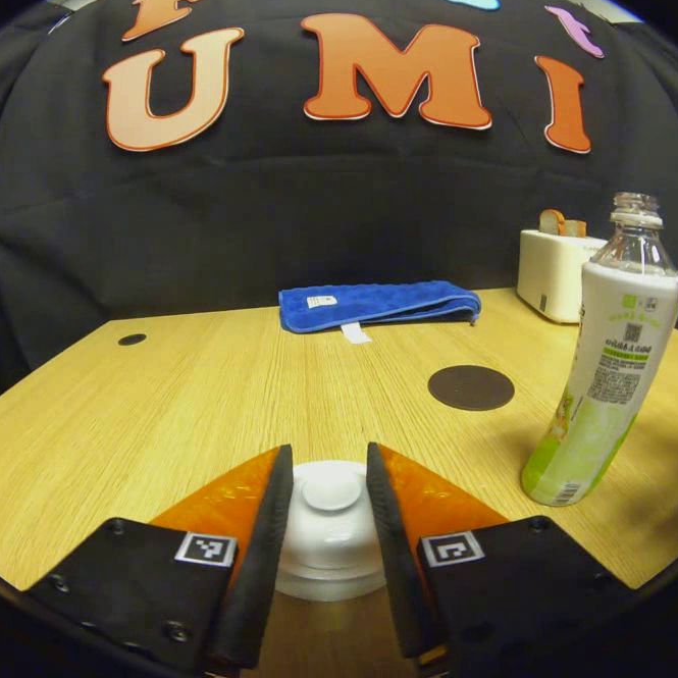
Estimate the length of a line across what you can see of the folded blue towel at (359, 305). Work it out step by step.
Actual size: about 34.7 cm
Opposite edges: (280, 312), (476, 296)
Size in pixels = sqrt((476 - 280)^2 + (312 - 296)^2) = 197 px
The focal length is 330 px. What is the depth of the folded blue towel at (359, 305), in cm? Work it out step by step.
Distance = focal length * actual size / size in pixels = 330 * 34.7 / 197 = 58.1 cm
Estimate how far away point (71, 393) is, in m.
0.339
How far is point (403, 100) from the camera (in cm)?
45.6
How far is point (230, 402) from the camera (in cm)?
34.6
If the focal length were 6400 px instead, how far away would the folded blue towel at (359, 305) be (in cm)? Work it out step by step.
Distance = focal length * actual size / size in pixels = 6400 * 34.7 / 197 = 1127.3 cm
